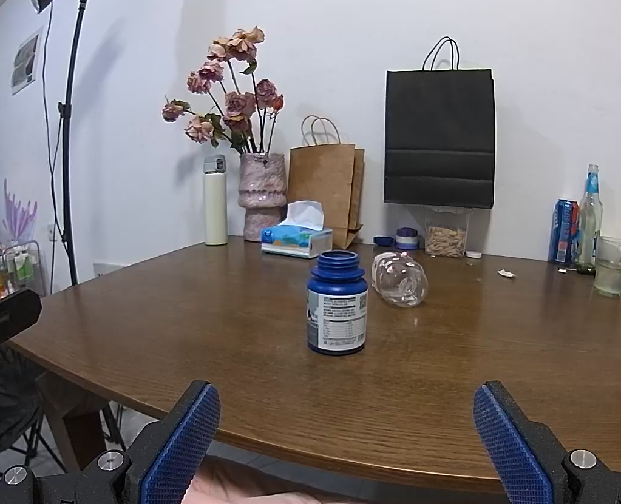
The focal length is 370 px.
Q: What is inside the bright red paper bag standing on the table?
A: The standing paper bag is brown, not red.
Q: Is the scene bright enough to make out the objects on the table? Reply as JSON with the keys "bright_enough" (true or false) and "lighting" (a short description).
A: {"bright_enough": true, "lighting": "even indoor light with soft shadows"}
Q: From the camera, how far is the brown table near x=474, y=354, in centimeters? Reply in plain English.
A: It's 36.2 cm away.
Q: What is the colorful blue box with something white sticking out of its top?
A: It is a box of tissues.
